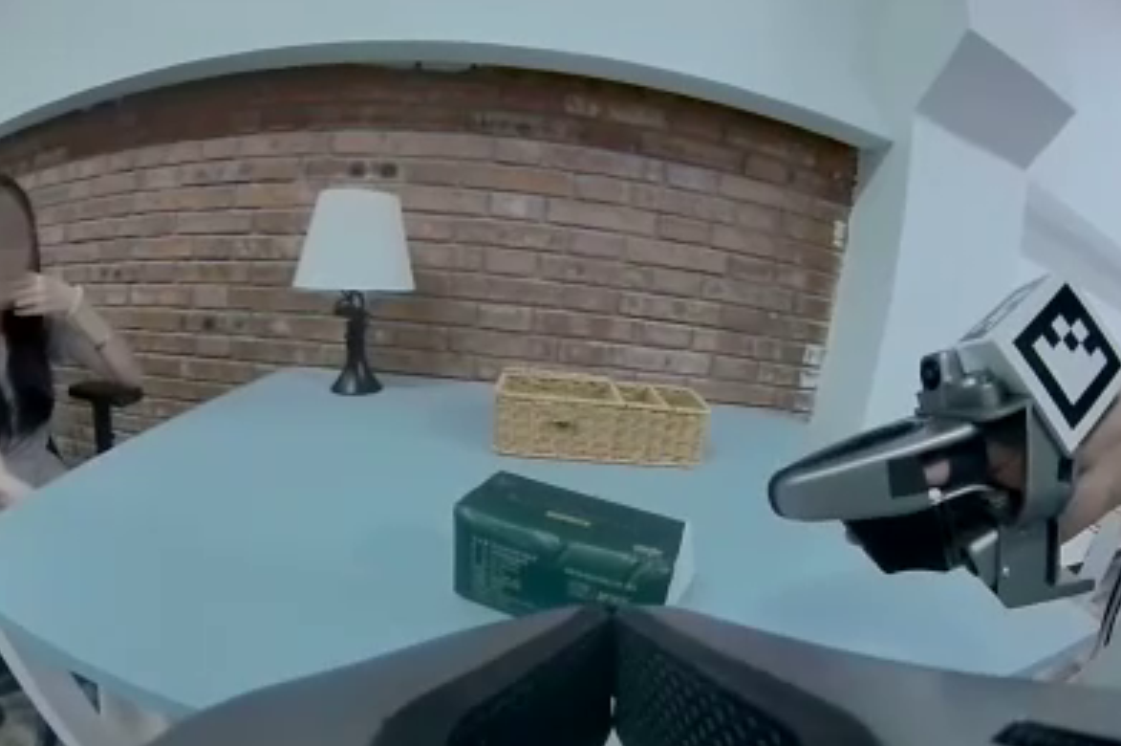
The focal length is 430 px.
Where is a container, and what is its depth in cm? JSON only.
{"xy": [597, 417], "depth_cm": 58.3}
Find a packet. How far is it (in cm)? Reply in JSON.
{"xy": [566, 540], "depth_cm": 27.8}
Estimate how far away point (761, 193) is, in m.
0.906
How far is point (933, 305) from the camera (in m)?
0.817
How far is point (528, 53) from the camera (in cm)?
66.9
